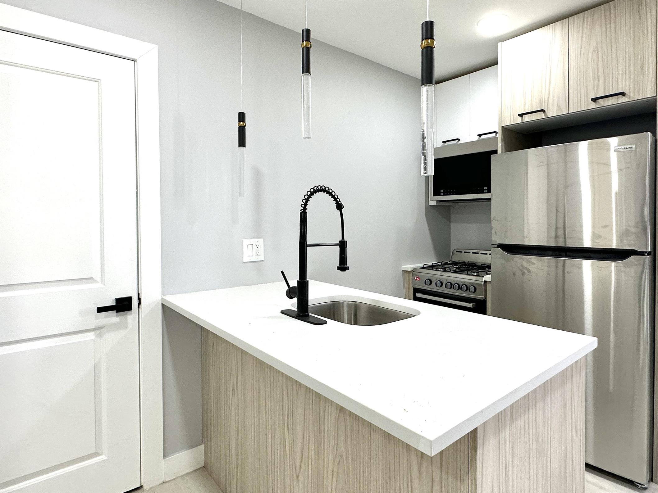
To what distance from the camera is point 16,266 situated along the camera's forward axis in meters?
1.58

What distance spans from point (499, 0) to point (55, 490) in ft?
10.1

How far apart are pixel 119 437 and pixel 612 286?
2443mm

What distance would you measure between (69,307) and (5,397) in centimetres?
38

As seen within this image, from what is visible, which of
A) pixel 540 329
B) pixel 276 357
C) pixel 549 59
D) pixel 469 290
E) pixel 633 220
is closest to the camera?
pixel 276 357

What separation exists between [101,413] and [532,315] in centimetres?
222

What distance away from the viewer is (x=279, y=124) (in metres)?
2.29

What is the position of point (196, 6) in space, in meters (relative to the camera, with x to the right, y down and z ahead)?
(-0.68, -1.25, 1.97)

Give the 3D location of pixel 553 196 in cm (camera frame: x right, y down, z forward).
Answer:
(121, -28, 206)

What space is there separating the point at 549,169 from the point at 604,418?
1306 millimetres

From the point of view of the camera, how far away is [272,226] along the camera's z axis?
230 cm

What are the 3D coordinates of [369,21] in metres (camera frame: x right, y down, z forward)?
(0.24, -1.33, 2.24)

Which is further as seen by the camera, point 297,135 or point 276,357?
point 297,135

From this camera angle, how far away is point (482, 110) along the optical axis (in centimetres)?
276

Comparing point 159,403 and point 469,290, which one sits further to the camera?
point 469,290

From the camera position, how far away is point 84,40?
1652 millimetres

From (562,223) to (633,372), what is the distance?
0.78 metres

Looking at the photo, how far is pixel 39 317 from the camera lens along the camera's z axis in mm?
1630

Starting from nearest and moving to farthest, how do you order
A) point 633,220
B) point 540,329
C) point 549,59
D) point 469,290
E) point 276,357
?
point 276,357, point 540,329, point 633,220, point 549,59, point 469,290

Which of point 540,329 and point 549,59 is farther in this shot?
point 549,59

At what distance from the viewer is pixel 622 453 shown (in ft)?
6.39

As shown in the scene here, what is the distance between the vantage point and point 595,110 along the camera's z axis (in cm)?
201

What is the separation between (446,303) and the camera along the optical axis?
2.81 meters
